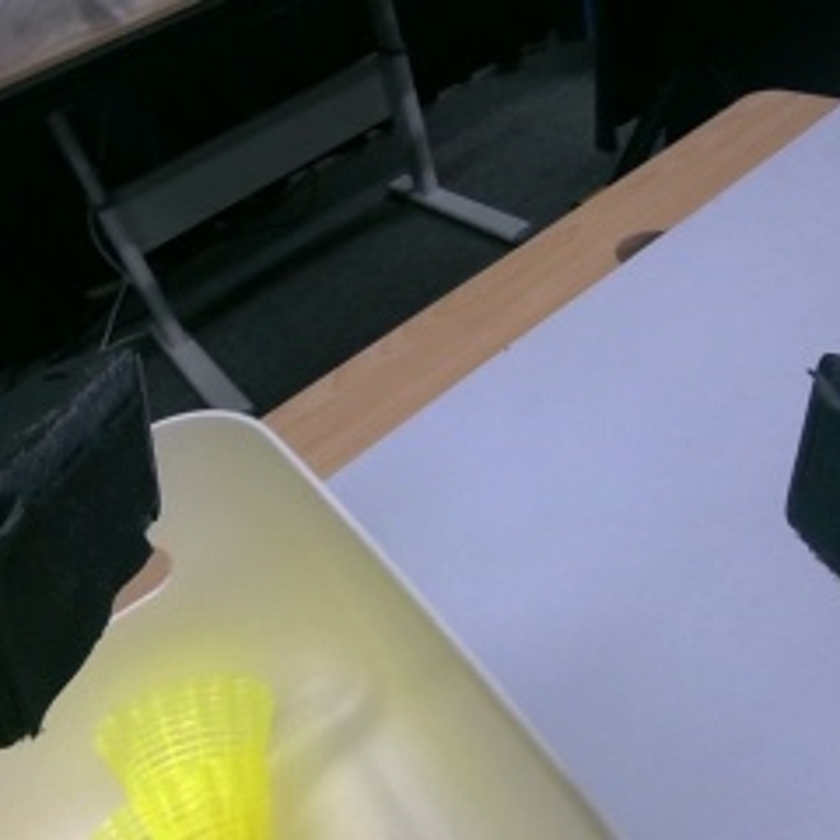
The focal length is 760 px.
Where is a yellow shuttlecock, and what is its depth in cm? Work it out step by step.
Position in the image: (187, 743)
Endpoints: (103, 756), (267, 756)
Size in the image = 267 - 103 = 164 px
Real size ≈ 6.1 cm
Distance from the camera = focal length × real size / size in the image = 760 × 6.1 / 164 = 28.3 cm
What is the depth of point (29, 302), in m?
1.61
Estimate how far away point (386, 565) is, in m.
0.18
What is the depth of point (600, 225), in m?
0.57
